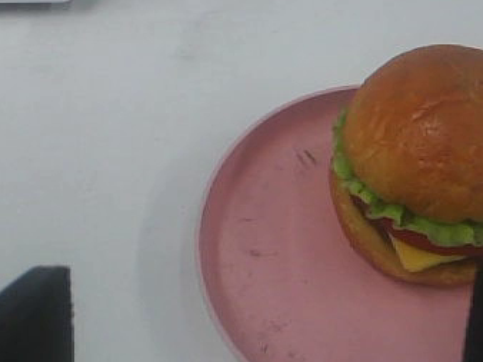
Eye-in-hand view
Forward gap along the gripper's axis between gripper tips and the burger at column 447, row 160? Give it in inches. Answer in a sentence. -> Counting only the direction the gripper points, the burger at column 447, row 160 is ahead of the jaw tips by 7.7 inches.
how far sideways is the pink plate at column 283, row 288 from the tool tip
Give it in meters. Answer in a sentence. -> The lateral shift required before the jaws line up with the pink plate at column 283, row 288 is 0.013 meters right.
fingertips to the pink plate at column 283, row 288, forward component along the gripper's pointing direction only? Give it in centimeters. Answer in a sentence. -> The along-axis distance from the fingertips to the pink plate at column 283, row 288 works out to 22.8 centimeters.
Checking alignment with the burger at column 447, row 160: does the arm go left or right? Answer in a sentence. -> Compared with the jaws, the burger at column 447, row 160 is off to the right.
